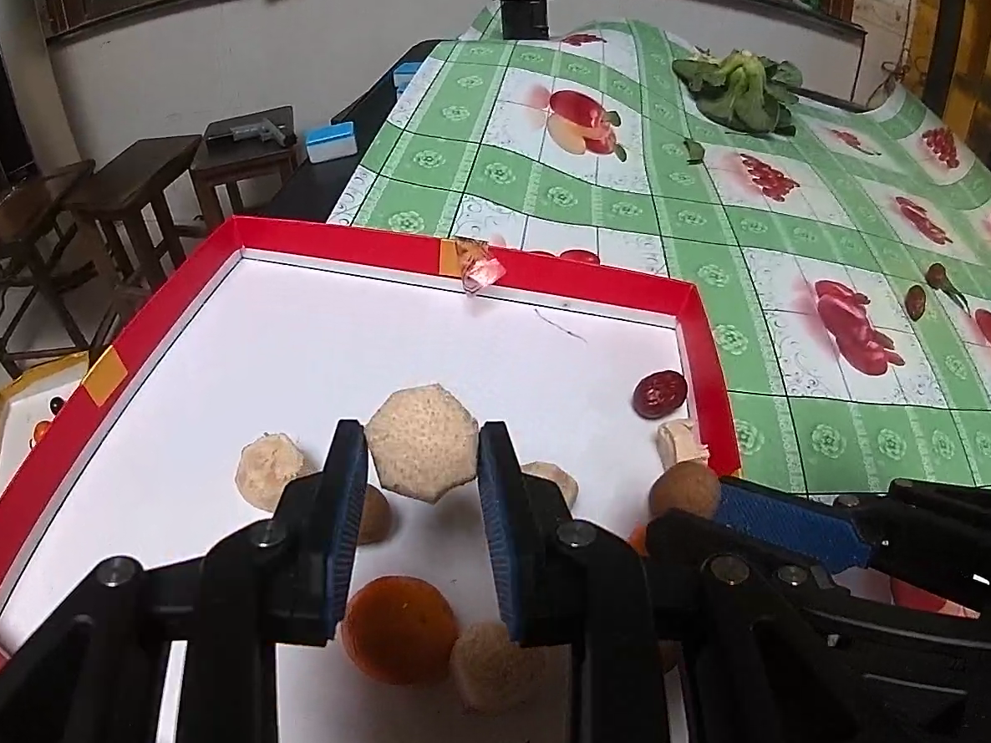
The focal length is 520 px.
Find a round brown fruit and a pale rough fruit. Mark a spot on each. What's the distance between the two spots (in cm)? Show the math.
Round brown fruit: pixel (661, 391), depth: about 19.7 cm
Pale rough fruit: pixel (419, 436), depth: about 11.1 cm
Offset in the image plane: about 10.1 cm
Depth offset = 19.7 - 11.1 = 8.6 cm
Straight-line distance = sqrt(offset in the image plane^2 + depth offset^2) = sqrt(10.1^2 + 8.6^2) = 13.3 cm
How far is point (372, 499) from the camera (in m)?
0.16
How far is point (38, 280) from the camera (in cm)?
108.4
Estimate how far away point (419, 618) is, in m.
0.12
